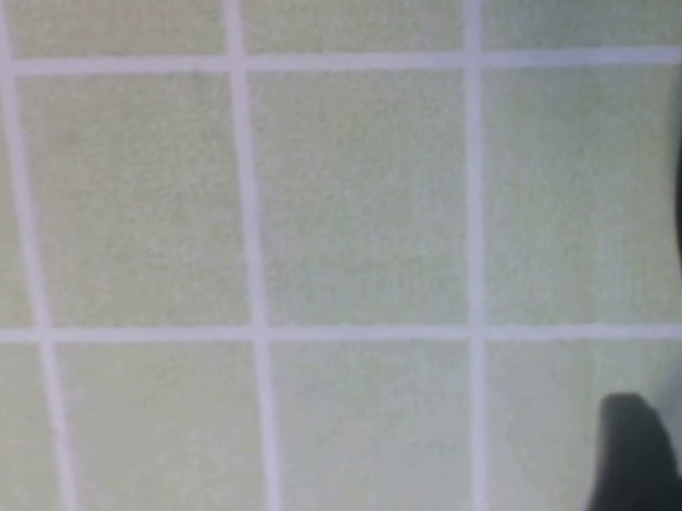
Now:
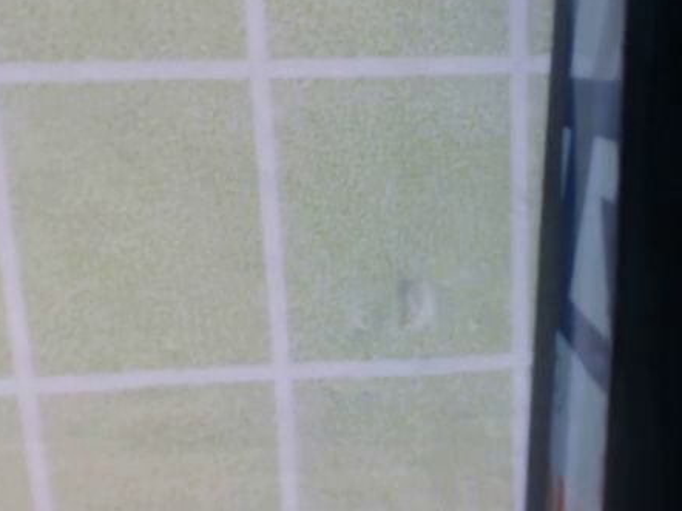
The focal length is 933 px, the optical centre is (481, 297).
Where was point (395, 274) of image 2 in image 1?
out of view
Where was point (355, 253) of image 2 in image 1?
out of view
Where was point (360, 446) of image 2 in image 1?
out of view
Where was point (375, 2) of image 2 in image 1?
out of view
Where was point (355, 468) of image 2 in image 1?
out of view
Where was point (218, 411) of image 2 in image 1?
out of view
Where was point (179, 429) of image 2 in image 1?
out of view
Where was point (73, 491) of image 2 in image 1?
out of view
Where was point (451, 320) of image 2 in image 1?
out of view
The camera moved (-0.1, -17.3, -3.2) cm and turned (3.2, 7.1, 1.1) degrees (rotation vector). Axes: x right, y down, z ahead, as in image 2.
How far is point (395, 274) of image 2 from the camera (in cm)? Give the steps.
Match in image 1: out of view, so can't triangulate
Depth ≈ 14.3 cm
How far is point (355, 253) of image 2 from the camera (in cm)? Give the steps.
Match in image 1: out of view, so can't triangulate
Depth ≈ 14.2 cm
